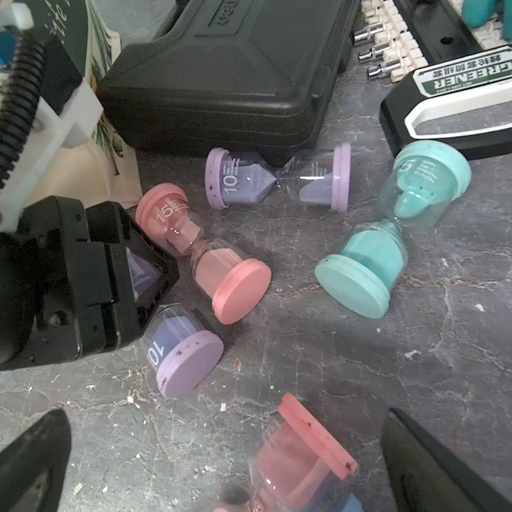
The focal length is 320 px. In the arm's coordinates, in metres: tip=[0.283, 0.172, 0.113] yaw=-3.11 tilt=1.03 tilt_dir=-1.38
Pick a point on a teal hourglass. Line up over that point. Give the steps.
Teal hourglass: at (390, 229)
Going straight down, the gripper lands at: (266, 445)
Error right in the image ≈ 0.078 m
Error up in the image ≈ 0.102 m
Image right, in the arm's axes = (cos(yaw), sin(yaw)) = (cos(-3.11), sin(-3.11)) = (-1.000, -0.032)
Image up, in the arm's axes = (-sin(yaw), cos(yaw)) = (0.032, -1.000)
Move = error right · image right + error up · image up = 0.078 · (-1.000, -0.032) + 0.102 · (0.032, -1.000) = (-0.075, -0.104) m
Goal = tip + move = (0.283, 0.172) + (-0.075, -0.104) = (0.208, 0.068) m
Length of the move = √((-0.075)² + (-0.104)²) = 0.128 m
Lined up already (within 0.02 m)? 0.128 ≥ 0.02, so no
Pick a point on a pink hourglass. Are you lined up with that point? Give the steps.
Pink hourglass: at (207, 258)
Going straight down, the gripper lands at: (266, 445)
Error right in the image ≈ -0.035 m
Error up in the image ≈ 0.103 m
Image right, in the arm's axes = (cos(yaw), sin(yaw)) = (cos(-3.11), sin(-3.11)) = (-1.000, -0.032)
Image up, in the arm's axes = (-sin(yaw), cos(yaw)) = (0.032, -1.000)
Move = error right · image right + error up · image up = -0.035 · (-1.000, -0.032) + 0.103 · (0.032, -1.000) = (0.038, -0.102) m
Goal = tip + move = (0.283, 0.172) + (0.038, -0.102) = (0.321, 0.070) m
Length of the move = √(0.038² + (-0.102)²) = 0.109 m
Lined up (within 0.02 m)? 0.109 ≥ 0.02, so no
